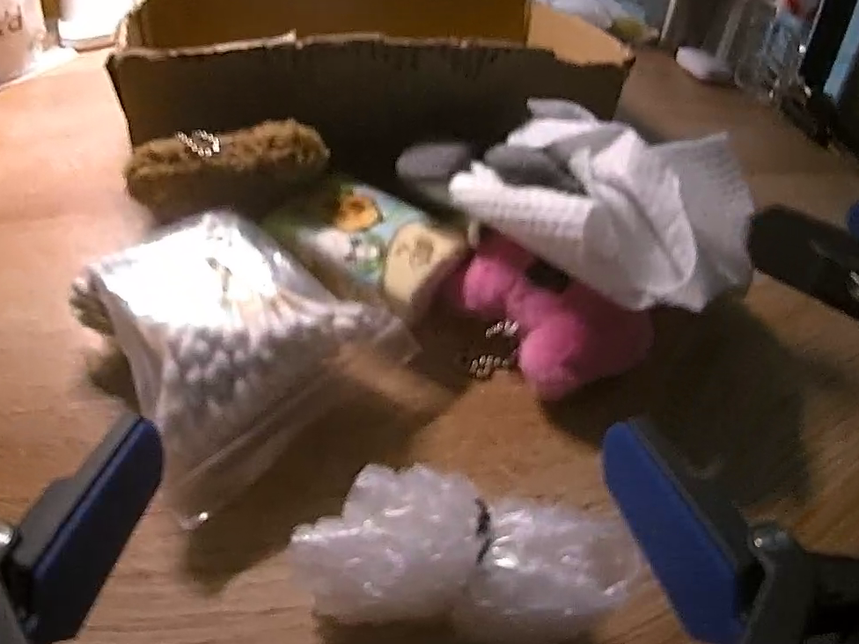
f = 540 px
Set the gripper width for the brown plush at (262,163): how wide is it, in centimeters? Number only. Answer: 2.9
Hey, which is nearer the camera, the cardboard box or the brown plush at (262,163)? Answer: brown plush
